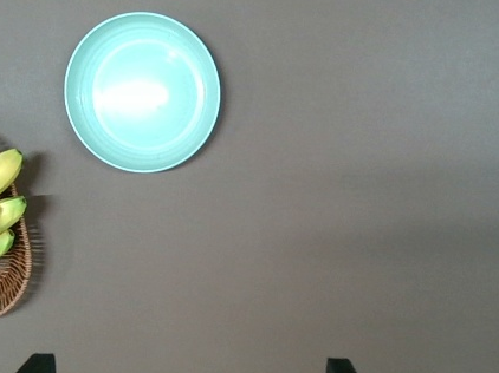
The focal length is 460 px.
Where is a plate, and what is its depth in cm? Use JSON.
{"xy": [141, 83], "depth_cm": 59.4}
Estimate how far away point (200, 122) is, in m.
0.59
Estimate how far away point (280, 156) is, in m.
0.61
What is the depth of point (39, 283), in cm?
65.6
